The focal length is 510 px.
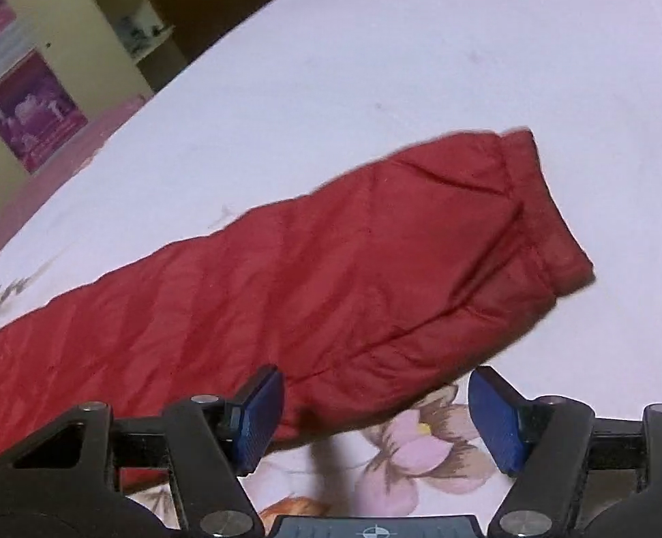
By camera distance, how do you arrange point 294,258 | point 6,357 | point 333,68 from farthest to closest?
point 333,68 → point 6,357 → point 294,258

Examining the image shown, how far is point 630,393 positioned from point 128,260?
303 millimetres

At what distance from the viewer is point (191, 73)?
0.59 m

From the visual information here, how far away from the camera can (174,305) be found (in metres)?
0.26

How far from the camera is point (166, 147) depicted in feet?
1.44

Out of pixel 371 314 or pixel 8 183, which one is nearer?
pixel 371 314

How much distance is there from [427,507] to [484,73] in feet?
0.78

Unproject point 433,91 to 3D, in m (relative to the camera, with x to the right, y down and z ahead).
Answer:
(0.059, -0.104, 0.283)

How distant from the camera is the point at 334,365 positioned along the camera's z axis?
17.7 centimetres

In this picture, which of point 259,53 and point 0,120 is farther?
point 0,120

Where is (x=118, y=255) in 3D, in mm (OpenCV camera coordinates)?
(-151, -9, 340)

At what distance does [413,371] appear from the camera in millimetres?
160

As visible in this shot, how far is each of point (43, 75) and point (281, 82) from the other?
2.15 metres

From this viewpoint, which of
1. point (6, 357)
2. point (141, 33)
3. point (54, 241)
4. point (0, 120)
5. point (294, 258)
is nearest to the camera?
point (294, 258)

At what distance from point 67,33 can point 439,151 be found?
2383 millimetres

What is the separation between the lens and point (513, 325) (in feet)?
0.51

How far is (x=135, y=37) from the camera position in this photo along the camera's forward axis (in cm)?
246.7

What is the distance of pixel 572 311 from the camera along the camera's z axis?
15.2cm

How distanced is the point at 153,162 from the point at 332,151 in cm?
21.6

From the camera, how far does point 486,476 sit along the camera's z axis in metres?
0.13

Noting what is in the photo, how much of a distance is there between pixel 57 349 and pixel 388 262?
0.22m

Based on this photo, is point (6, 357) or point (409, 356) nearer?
point (409, 356)

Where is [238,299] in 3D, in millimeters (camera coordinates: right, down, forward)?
(-42, 14, 231)
